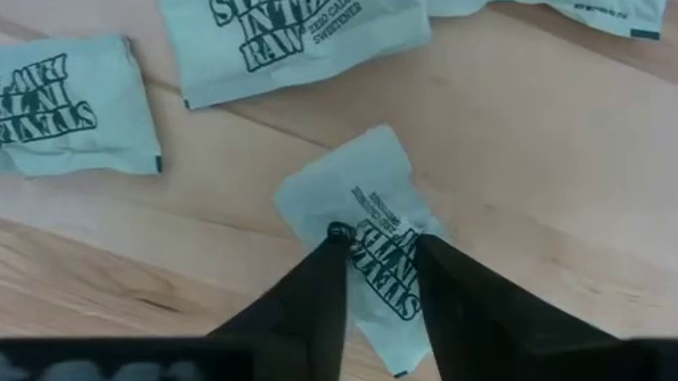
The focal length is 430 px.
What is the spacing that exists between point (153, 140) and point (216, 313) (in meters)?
0.044

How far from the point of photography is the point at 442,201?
10.0 cm

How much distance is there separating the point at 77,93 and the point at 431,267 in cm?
8.3

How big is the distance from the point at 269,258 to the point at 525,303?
5.8cm

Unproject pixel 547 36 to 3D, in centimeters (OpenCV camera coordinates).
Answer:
(4.6, -3.4, 9.2)

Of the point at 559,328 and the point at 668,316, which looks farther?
the point at 668,316

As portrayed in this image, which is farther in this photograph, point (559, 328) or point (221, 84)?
point (221, 84)

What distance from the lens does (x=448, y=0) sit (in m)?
0.088

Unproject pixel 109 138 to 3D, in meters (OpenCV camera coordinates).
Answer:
(-0.050, -0.011, 0.095)

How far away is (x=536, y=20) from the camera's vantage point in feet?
0.300

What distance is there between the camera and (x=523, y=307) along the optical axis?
0.222 feet

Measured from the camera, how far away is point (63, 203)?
0.326 feet

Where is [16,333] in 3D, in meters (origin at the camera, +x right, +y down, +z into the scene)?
(-0.079, 0.035, 0.106)

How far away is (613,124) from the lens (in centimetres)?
9.7

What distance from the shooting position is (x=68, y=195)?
0.324ft

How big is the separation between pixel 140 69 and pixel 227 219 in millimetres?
38

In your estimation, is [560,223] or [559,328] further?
[560,223]

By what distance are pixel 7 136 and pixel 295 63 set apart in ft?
0.213

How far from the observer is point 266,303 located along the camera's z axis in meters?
0.071

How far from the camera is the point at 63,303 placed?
10.5cm

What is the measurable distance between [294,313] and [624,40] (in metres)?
0.091
